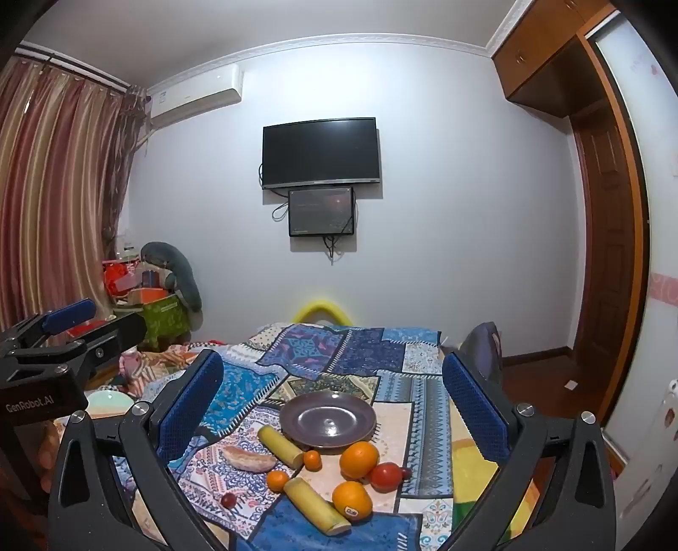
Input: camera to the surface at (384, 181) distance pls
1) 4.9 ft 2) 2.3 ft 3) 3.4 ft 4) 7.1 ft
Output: 1
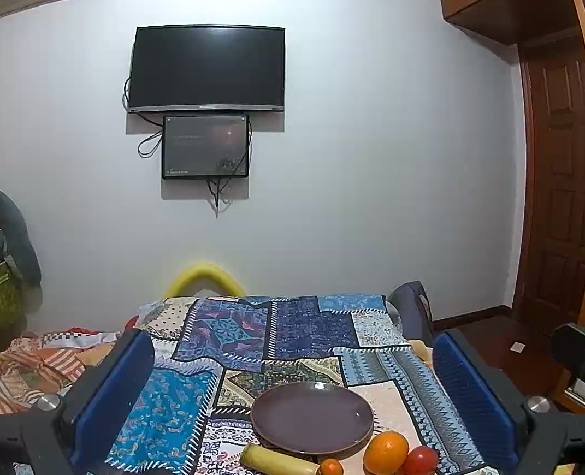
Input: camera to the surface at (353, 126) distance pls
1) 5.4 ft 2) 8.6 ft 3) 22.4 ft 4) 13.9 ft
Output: 1
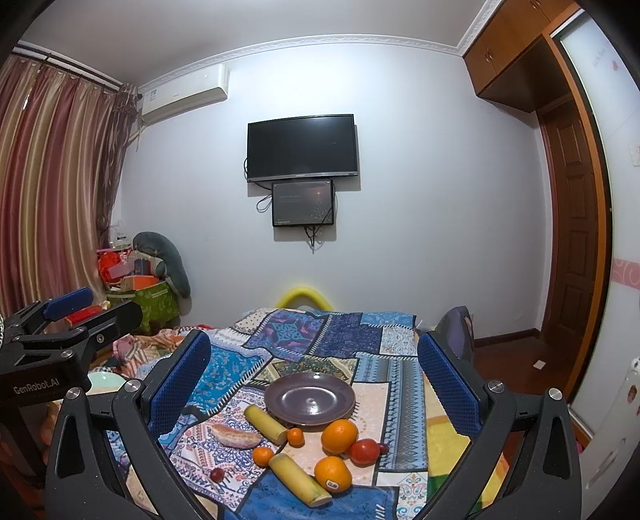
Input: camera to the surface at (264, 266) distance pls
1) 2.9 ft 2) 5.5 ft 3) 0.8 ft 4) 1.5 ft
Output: 2
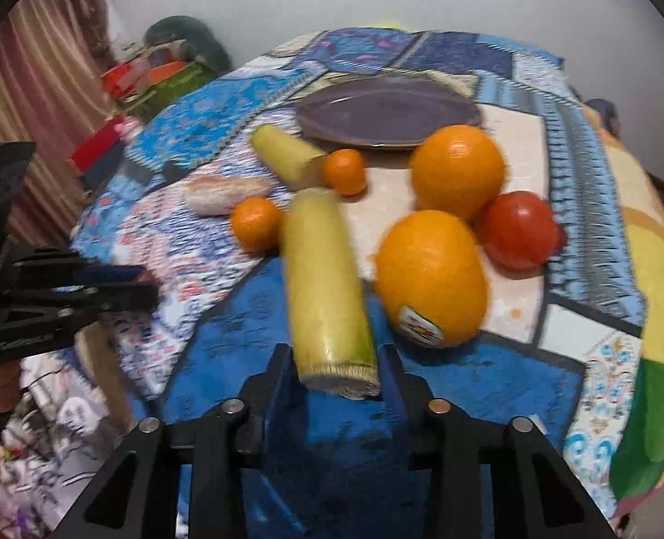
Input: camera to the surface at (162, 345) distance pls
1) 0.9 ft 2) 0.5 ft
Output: 2
